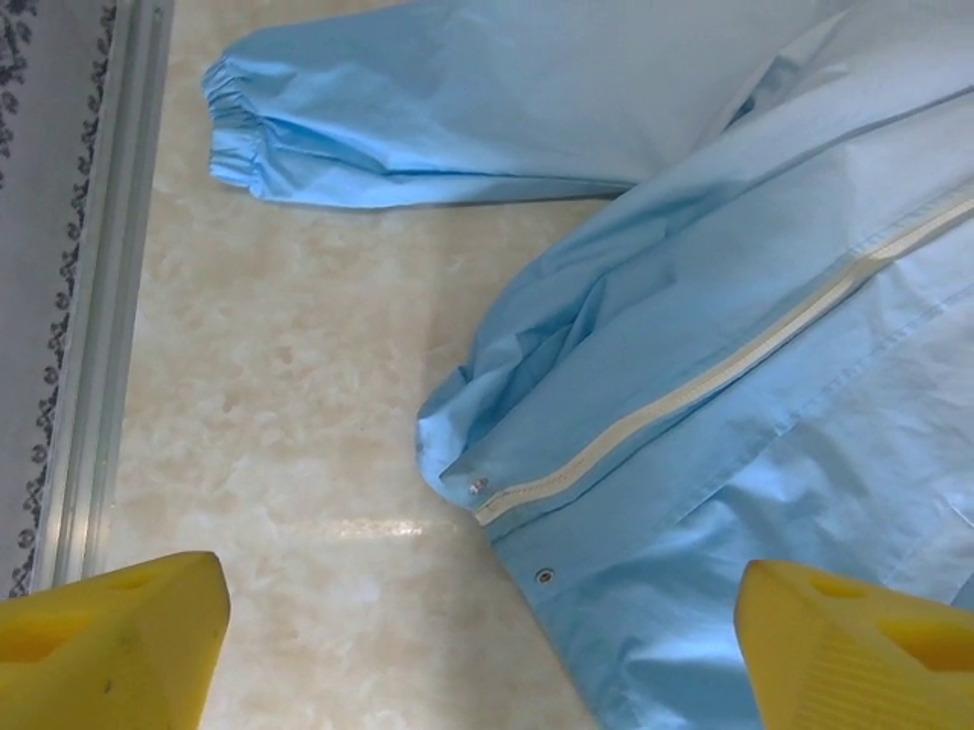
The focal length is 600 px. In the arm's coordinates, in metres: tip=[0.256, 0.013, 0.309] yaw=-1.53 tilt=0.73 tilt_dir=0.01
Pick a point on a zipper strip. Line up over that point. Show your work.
Zipper strip: at (816, 304)
Going straight down, the gripper lands at: (470, 553)
Offset right in the image ≈ 0.216 m
Offset up in the image ≈ 0.150 m
Image right, in the arm's axes = (cos(yaw), sin(yaw)) = (cos(-1.53), sin(-1.53)) = (0.041, -0.999)
Image up, in the arm's axes = (-sin(yaw), cos(yaw)) = (0.999, 0.041)
Move = offset right · image right + offset up · image up = 0.216 · (0.041, -0.999) + 0.150 · (0.999, 0.041) = (0.159, -0.210) m
New position = tip + move = (0.256, 0.013) + (0.159, -0.210) = (0.415, -0.197) m
Length of the move = √(0.159² + (-0.210)²) = 0.263 m
Already lined up (within 0.02 m)? 0.263 ≥ 0.02, so no
